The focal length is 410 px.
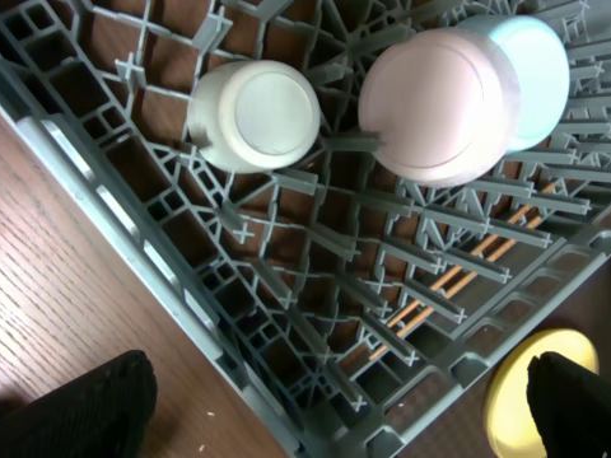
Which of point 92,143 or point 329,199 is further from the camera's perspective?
point 329,199

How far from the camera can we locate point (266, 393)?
0.282 m

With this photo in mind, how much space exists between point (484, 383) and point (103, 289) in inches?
16.73

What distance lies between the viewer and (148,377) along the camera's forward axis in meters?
0.099

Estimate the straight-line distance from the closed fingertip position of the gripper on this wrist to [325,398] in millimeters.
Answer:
312

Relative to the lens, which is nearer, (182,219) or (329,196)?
(182,219)

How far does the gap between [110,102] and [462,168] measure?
245 millimetres

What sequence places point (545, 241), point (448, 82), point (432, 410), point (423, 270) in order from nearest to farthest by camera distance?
point (448, 82)
point (432, 410)
point (545, 241)
point (423, 270)

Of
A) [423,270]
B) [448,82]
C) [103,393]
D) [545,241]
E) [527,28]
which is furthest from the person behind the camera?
[423,270]

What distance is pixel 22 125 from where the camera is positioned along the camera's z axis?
0.197 metres

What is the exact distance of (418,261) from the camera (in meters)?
0.356

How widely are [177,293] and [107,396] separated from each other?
166 millimetres

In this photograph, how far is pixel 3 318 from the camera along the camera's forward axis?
303 millimetres

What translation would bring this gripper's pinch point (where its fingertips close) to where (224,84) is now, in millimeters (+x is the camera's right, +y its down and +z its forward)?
(-49, -111, 128)

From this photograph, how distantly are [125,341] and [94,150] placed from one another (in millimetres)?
150

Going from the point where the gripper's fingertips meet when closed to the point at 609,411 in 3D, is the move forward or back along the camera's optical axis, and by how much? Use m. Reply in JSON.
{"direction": "back", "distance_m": 0.031}

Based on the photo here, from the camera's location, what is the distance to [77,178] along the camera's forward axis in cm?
21.4

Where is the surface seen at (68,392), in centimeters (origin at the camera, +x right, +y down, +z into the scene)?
(-4.1, 2.9, 7.5)

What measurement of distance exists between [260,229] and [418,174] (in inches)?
5.29

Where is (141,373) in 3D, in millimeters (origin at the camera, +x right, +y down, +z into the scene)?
(-36, 32, 95)

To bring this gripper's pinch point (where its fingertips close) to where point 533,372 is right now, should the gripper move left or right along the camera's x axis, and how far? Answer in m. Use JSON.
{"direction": "right", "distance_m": 0.044}

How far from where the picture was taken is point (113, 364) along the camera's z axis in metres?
0.087

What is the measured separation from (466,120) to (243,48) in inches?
6.84

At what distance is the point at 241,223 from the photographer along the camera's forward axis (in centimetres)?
31.2

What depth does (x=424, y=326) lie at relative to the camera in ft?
1.364

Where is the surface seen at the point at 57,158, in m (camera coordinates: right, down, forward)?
(-0.119, -0.034, 0.207)

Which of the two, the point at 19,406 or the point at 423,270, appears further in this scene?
the point at 423,270
